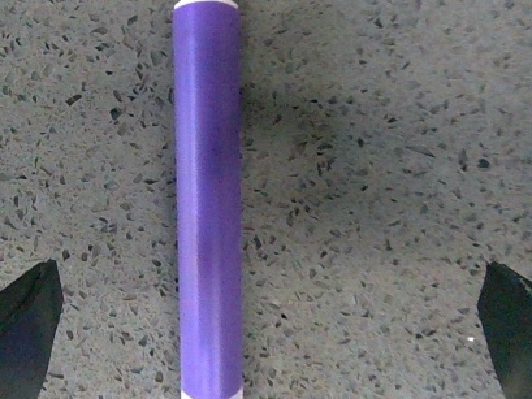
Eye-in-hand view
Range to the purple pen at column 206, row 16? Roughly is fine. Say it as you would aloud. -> Five inches.
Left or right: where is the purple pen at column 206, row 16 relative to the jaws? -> Left.
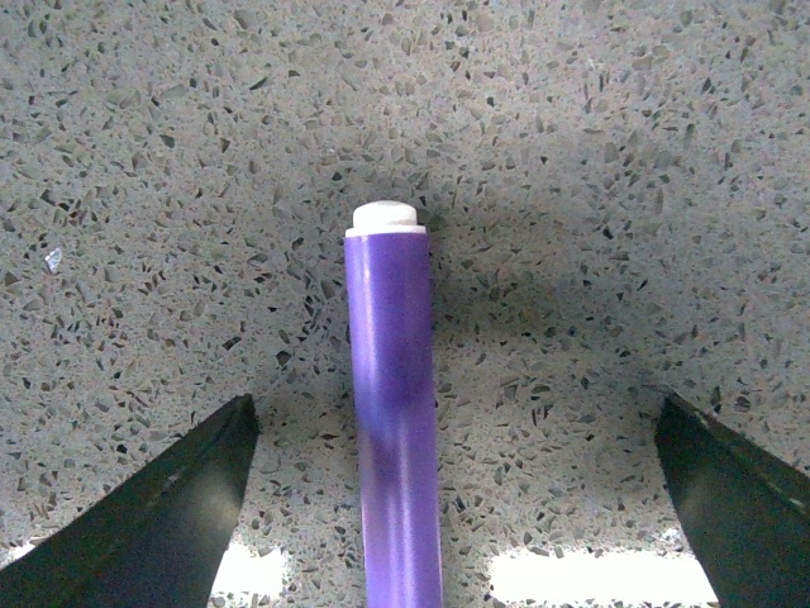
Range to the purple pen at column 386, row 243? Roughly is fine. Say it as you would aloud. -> Three inches.
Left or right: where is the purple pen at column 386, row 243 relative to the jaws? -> Left.
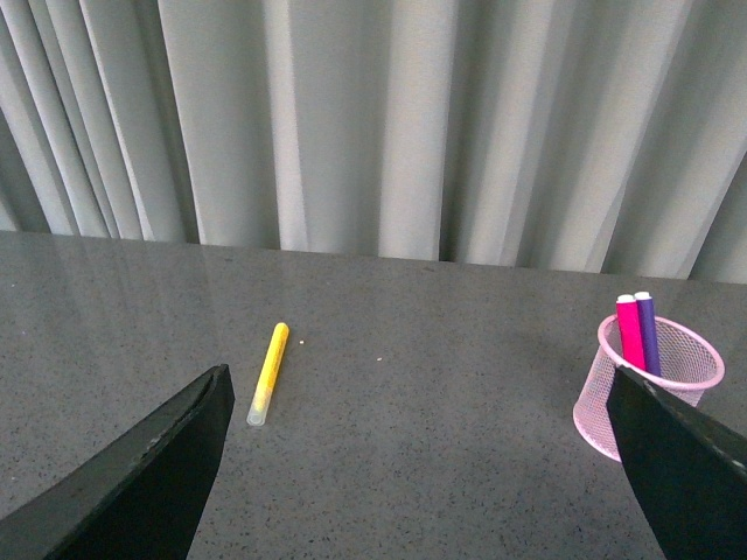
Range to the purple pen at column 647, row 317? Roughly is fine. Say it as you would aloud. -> Fourteen inches.
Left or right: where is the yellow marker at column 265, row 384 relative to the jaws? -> Left.
